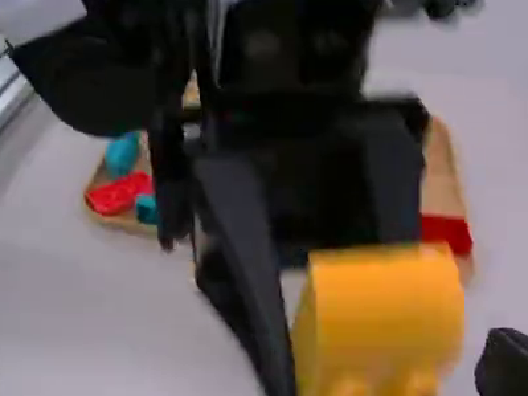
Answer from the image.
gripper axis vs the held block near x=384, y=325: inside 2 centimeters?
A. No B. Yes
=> A. No
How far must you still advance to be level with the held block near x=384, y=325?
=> 12 millimeters.
